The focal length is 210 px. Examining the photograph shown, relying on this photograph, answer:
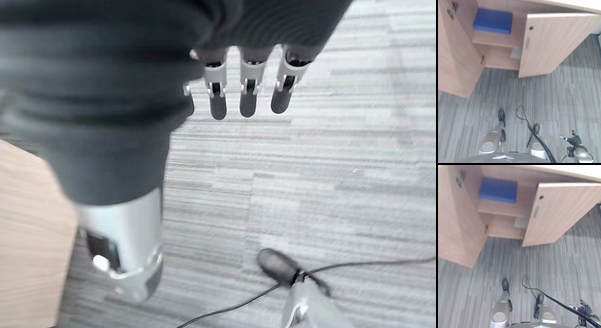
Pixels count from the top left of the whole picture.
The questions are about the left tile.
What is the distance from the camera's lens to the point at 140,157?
0.06 meters

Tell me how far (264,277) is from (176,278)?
224mm

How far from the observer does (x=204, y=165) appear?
0.66 m

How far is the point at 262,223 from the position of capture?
571mm

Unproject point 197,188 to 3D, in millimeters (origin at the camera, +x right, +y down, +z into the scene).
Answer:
(-31, 43, 635)

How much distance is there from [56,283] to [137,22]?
2.581ft

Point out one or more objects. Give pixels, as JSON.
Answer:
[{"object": "grey floor", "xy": [327, 185]}]

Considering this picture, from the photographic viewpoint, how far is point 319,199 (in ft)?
1.86

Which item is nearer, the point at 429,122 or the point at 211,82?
the point at 211,82

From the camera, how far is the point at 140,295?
95 millimetres

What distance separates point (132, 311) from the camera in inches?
22.06

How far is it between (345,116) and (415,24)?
1.540 feet

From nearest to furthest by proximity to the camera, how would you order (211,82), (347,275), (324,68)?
(211,82)
(347,275)
(324,68)

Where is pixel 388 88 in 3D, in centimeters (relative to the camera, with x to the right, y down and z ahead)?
(54.5, -25.8, 64.7)

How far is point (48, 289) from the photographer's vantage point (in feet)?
1.94

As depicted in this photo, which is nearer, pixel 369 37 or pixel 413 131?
pixel 413 131

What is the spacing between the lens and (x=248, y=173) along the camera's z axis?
62.5 cm

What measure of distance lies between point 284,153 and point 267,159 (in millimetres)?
49
